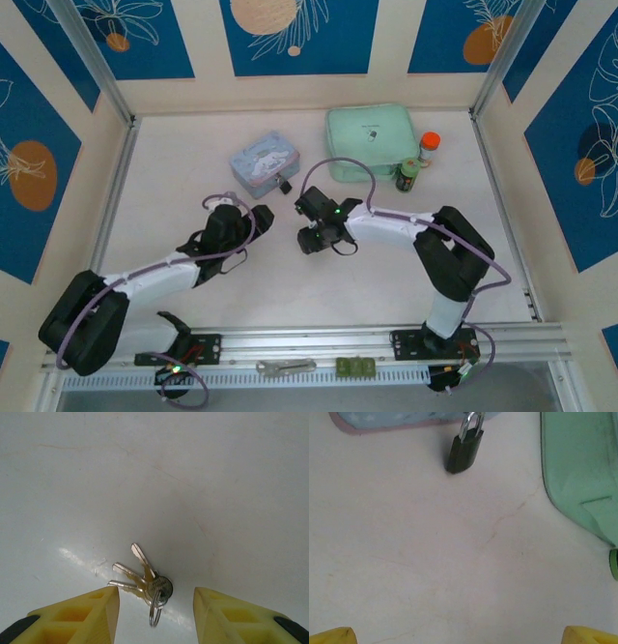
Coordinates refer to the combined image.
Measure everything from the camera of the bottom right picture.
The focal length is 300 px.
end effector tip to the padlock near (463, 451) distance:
6.2 in.
